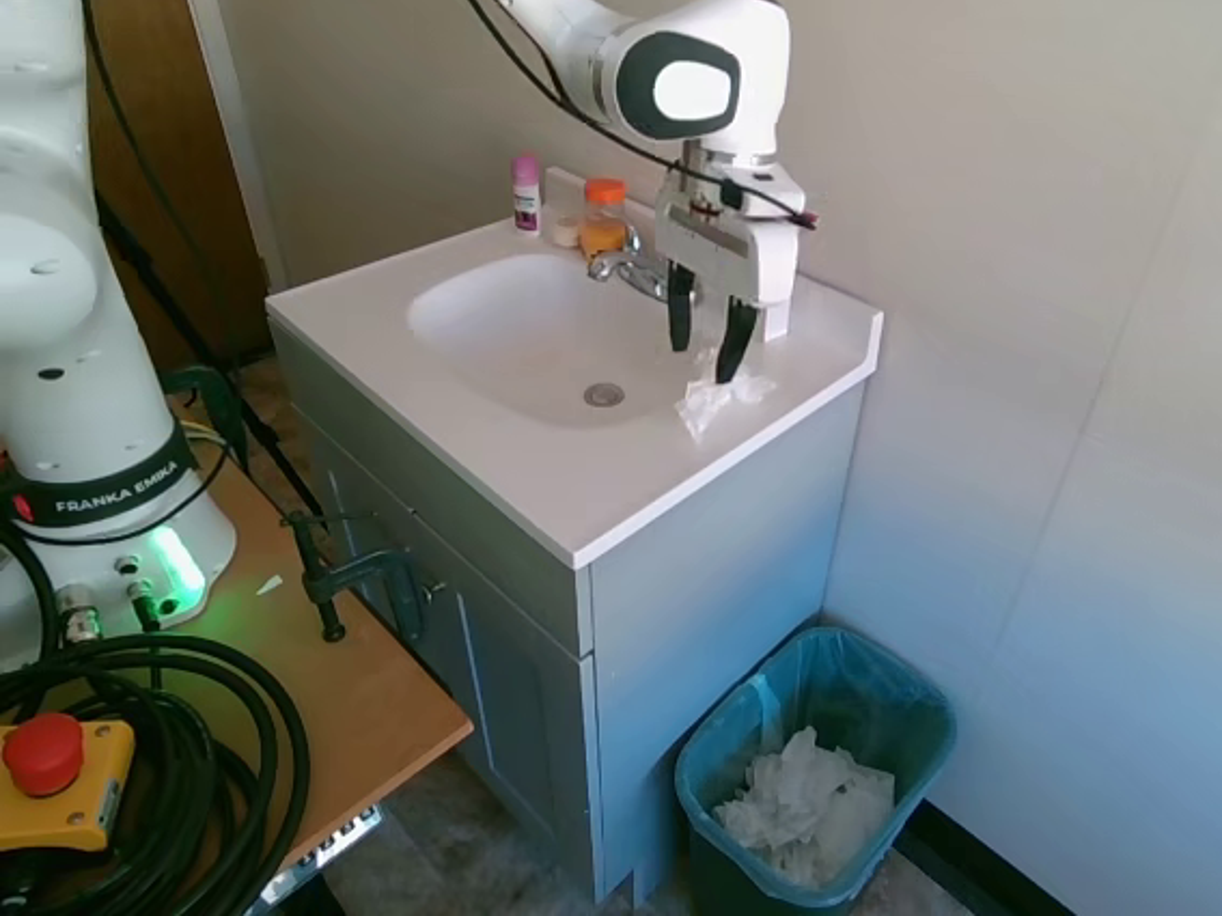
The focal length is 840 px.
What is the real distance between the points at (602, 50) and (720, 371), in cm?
30.9
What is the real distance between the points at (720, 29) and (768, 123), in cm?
9.3
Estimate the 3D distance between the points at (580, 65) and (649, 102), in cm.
9.3
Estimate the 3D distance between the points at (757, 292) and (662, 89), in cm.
18.7
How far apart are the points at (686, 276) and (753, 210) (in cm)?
16.2
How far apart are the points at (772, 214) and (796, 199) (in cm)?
2.8
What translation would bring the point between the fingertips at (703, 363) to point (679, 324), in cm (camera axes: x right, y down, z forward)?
-2.5, -4.1, 1.4
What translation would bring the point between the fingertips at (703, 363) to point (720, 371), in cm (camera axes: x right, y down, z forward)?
1.6, 1.0, -4.7
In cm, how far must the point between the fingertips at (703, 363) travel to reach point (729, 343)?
7.1
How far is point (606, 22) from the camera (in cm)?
71.8
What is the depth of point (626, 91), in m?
0.666
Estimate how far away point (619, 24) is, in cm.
69.9
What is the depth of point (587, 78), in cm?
71.0
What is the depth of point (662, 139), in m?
0.698
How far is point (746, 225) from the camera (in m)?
0.728
